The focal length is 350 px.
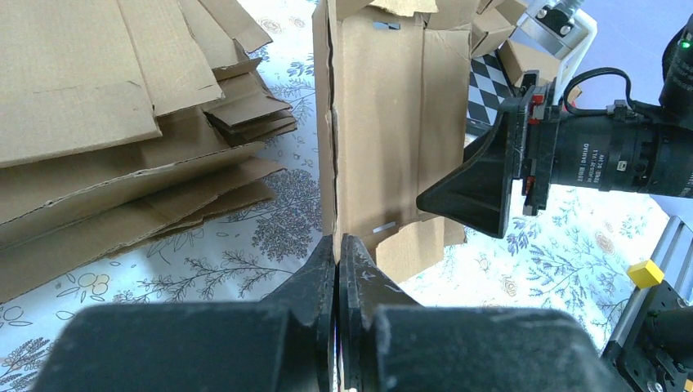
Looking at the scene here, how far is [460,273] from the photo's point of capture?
13.81 inches

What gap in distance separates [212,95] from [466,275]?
0.28m

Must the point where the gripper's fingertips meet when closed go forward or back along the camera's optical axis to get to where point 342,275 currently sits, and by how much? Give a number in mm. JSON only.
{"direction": "back", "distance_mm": 53}

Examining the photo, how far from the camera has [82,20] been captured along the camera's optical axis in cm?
27.6

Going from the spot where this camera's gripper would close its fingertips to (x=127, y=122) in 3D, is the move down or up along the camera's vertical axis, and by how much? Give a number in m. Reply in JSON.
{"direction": "up", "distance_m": 0.064}

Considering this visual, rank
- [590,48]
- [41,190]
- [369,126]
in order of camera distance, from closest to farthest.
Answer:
1. [41,190]
2. [369,126]
3. [590,48]

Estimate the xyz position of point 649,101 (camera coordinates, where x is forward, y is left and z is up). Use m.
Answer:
(0.587, -0.508, 0.166)

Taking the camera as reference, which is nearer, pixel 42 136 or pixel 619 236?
pixel 42 136

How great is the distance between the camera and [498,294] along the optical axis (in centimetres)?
35.8

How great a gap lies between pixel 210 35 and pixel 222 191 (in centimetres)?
18.4

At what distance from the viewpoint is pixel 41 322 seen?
0.20m

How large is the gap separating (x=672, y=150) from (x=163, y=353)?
29.1 cm

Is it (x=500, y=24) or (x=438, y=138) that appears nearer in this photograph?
(x=438, y=138)

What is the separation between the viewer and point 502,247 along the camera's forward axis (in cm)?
39.5

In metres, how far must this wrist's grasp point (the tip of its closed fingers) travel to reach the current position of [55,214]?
0.15

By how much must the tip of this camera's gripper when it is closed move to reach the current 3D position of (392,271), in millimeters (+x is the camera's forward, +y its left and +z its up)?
(152, -40, -43)

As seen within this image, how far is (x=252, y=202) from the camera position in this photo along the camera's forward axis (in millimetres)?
261

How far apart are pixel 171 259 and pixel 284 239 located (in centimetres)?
8.6

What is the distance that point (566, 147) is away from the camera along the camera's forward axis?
245mm

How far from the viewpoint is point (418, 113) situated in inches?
12.03

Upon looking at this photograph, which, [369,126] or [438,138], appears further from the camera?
[438,138]

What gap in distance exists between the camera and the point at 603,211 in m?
0.53

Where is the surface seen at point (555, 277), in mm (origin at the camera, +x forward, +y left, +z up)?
(407, -242, -91)

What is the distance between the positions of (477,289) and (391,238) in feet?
0.40

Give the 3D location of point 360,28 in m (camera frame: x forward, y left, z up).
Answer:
(0.257, -0.009, 0.126)

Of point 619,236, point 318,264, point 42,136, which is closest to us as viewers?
point 318,264

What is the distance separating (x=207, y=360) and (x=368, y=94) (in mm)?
266
